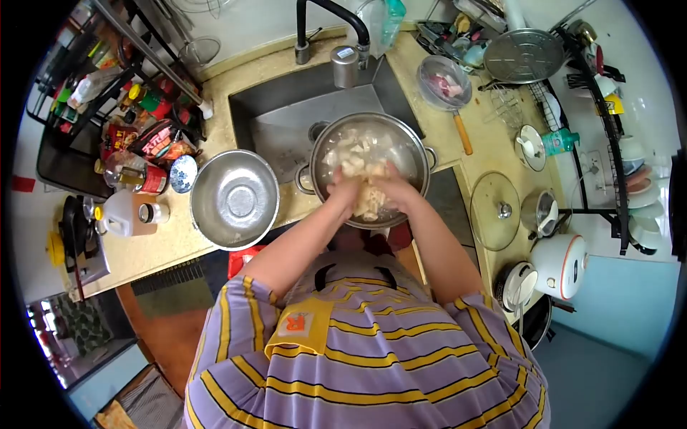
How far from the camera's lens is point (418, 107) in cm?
64.7

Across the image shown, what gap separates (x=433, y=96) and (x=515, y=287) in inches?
26.70

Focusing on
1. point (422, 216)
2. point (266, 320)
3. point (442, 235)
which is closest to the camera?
point (266, 320)

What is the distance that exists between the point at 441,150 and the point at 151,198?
997 mm

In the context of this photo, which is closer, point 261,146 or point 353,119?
point 353,119

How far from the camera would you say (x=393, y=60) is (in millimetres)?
642

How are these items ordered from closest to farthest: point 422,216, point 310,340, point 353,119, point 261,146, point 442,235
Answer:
point 310,340
point 442,235
point 422,216
point 353,119
point 261,146

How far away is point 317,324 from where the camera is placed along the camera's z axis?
23.4 centimetres

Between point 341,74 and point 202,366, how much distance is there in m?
0.537

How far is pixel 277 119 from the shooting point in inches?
31.22

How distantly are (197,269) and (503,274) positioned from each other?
5.860 ft

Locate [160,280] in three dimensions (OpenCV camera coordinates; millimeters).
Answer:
(-1528, 615, 1202)

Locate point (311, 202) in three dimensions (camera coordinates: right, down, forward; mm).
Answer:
(-103, -7, 591)

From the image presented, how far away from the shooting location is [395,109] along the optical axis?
78.0cm

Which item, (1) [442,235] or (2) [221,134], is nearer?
(1) [442,235]

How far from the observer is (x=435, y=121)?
64.5 cm

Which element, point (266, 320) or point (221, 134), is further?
point (221, 134)

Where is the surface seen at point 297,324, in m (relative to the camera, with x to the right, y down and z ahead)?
(-0.061, 0.140, 0.226)

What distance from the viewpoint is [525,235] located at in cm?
69.3

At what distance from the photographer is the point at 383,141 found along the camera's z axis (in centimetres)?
58.7

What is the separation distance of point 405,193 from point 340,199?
0.138 meters

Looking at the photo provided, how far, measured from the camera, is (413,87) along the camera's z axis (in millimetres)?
642

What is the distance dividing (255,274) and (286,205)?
296 mm
